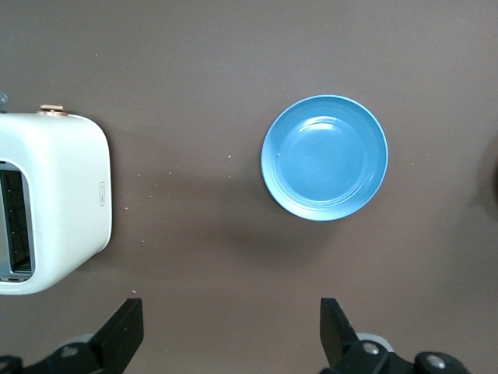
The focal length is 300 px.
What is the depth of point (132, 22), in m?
0.454
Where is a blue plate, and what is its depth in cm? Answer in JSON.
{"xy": [324, 156], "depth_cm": 48.8}
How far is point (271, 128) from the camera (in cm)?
46.3
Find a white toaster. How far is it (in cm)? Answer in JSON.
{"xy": [54, 195], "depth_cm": 35.7}
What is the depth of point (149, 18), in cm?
45.3
